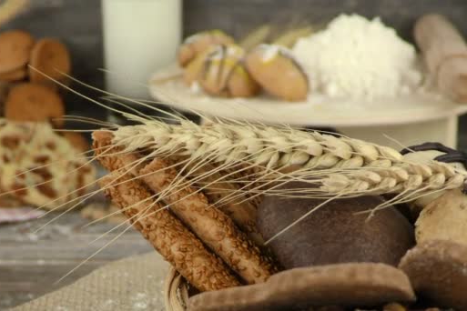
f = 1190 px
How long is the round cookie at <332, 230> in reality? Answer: 6.7 cm
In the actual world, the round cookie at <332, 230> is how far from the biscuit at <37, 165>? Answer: 37.3 cm
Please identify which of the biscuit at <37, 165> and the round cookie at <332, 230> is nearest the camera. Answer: the round cookie
